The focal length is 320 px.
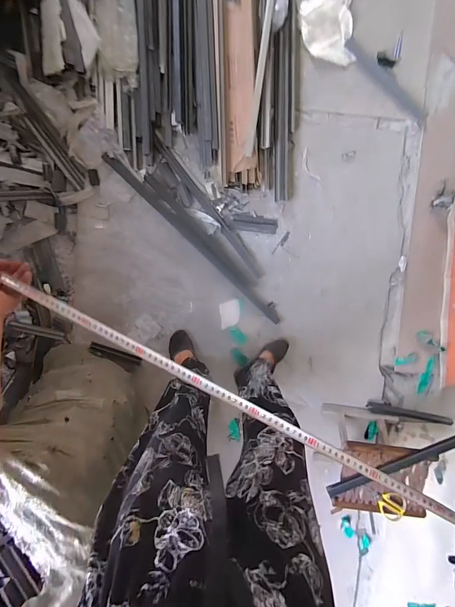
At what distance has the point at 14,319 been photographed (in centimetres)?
113.5

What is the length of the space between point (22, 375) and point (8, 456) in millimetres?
593

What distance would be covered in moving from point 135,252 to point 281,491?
922 millimetres

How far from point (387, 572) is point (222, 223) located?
5.524 ft

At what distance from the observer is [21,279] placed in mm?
519

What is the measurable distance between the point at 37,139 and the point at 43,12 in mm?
393

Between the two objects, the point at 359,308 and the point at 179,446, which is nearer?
the point at 179,446

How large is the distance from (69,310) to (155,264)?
717mm

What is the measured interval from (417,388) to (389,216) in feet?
2.442

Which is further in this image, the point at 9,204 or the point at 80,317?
the point at 9,204

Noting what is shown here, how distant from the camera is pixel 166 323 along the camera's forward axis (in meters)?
1.253

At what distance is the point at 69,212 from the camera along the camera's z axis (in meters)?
1.153

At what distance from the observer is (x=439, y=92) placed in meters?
1.206

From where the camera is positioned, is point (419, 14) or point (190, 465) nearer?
point (190, 465)

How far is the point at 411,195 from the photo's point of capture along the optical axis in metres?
1.250

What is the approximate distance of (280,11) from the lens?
104.4cm

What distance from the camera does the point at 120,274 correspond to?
121.0cm

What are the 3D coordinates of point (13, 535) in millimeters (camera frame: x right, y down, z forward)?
(-432, 465, 662)

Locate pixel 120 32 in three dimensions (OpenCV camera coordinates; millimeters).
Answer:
(-369, -933, 1036)

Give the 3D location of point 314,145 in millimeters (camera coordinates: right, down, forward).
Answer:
(335, -608, 1186)

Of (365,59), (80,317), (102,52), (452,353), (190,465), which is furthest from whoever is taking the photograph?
(452,353)

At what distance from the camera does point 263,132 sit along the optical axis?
1.124 metres

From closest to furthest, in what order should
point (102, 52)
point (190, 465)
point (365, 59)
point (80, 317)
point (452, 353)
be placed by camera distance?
point (80, 317)
point (190, 465)
point (102, 52)
point (365, 59)
point (452, 353)
